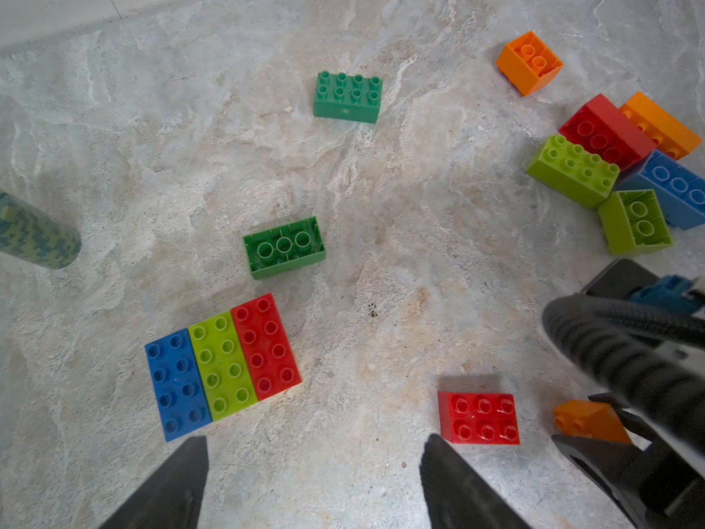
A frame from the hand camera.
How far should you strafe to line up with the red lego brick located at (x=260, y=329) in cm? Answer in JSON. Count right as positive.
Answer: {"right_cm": -3.8}
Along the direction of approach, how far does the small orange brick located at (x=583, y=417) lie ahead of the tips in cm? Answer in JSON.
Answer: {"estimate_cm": 7.5}
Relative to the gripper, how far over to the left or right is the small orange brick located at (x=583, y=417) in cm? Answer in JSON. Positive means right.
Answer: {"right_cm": 18.1}
